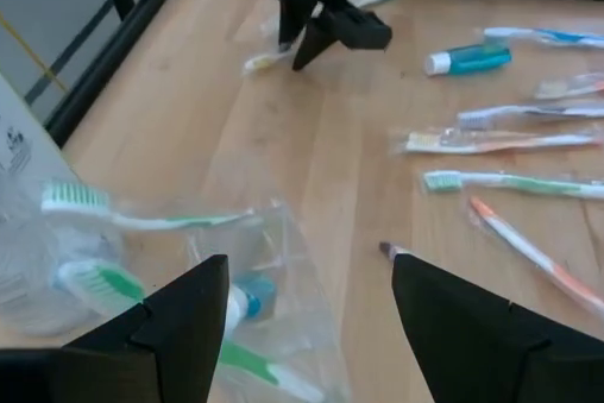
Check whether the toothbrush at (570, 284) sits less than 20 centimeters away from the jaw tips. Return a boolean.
False

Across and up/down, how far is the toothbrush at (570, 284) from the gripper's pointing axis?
Right by 20.8 centimeters and down by 9.9 centimeters

